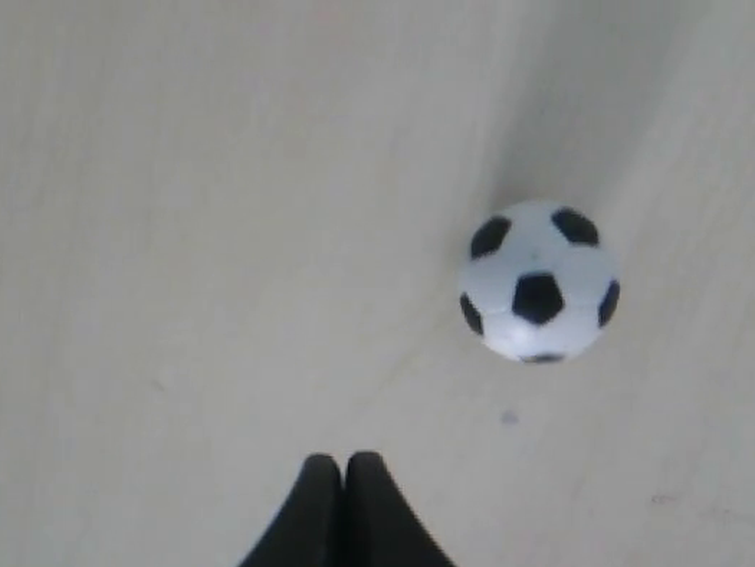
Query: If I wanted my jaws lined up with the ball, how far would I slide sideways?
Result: It comes to 3.8 centimeters to the right.
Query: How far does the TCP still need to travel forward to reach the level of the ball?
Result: 3.2 centimeters ahead.
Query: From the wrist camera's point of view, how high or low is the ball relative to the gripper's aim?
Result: Approximately 2.9 centimeters up.
